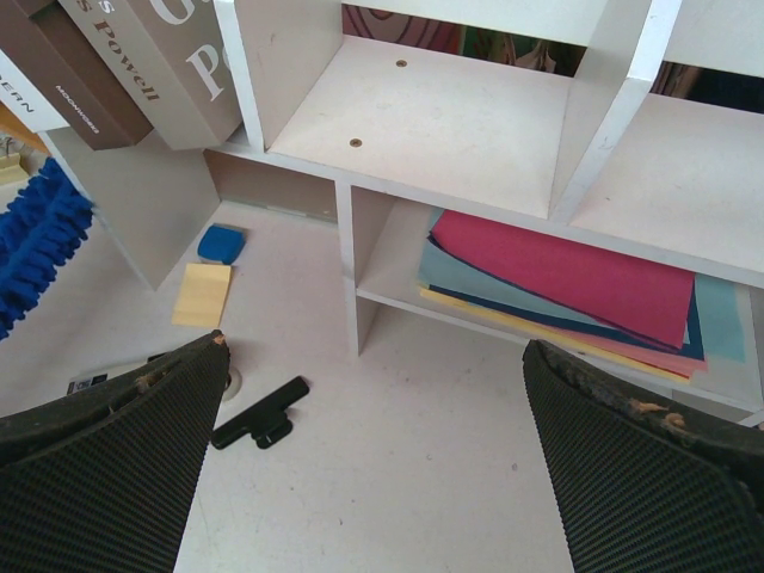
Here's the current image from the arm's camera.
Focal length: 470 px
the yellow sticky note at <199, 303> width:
5.3 cm.
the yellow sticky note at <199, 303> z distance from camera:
51.7 cm.
